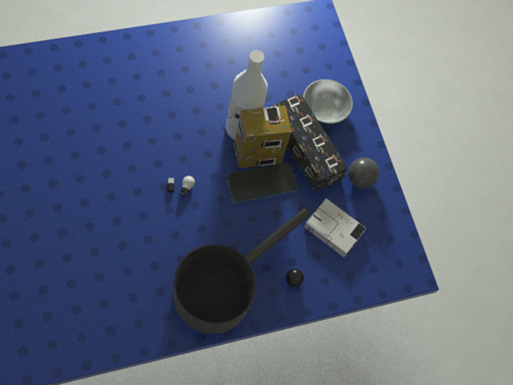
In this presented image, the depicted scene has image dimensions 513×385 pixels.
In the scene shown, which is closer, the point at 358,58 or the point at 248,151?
the point at 248,151

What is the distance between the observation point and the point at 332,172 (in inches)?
68.33

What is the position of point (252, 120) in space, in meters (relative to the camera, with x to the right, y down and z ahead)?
(-0.008, -0.156, 1.662)

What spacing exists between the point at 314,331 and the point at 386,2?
1.42 meters

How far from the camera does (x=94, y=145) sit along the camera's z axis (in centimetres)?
176.6

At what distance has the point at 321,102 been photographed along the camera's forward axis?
1.88 m

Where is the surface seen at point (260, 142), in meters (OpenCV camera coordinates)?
(0.010, -0.110, 1.682)

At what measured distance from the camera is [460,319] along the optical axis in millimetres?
2631

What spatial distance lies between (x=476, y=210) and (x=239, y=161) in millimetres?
1349

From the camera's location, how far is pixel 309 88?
6.098ft

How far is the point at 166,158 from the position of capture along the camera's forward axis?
177.5 centimetres

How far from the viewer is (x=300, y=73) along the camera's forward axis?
1915 millimetres

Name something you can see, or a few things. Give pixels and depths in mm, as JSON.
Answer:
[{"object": "bulb", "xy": [187, 185], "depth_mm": 1728}, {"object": "ball", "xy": [294, 277], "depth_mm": 1654}]

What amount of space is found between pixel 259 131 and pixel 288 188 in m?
0.18

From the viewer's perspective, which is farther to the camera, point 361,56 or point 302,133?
point 361,56

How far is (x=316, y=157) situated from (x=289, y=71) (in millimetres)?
283

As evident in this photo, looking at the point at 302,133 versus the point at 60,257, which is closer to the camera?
the point at 60,257

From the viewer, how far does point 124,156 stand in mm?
1764
